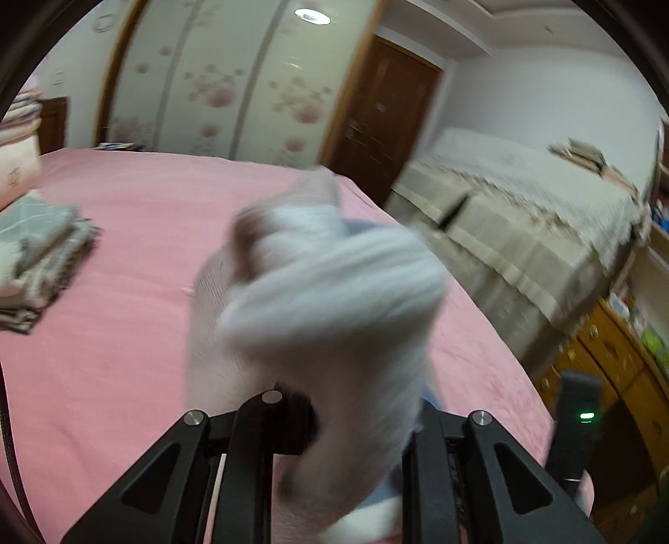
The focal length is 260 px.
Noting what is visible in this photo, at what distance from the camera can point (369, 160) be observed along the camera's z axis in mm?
2618

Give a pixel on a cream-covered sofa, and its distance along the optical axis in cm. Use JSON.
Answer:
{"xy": [523, 226], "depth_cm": 86.5}

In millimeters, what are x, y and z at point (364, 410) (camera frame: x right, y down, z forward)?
(8, 32, 59)

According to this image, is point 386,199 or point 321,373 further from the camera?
point 386,199

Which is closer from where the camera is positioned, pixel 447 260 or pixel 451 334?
pixel 451 334

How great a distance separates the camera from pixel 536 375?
0.841 meters

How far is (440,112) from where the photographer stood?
87.59 inches

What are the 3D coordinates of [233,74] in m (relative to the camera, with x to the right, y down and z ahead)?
(-0.749, -1.576, 1.343)

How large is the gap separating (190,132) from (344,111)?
1533 millimetres

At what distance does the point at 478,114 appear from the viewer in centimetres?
170.0

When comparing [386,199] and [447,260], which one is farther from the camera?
[386,199]

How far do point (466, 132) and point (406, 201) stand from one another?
2.479 feet

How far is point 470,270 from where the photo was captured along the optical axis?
1081 millimetres

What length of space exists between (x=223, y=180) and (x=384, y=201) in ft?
7.952

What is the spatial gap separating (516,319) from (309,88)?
201.6 centimetres

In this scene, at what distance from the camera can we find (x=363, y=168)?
265.7 centimetres

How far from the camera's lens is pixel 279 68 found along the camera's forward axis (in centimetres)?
140.0

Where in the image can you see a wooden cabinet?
[606, 377]

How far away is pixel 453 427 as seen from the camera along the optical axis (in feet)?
0.220
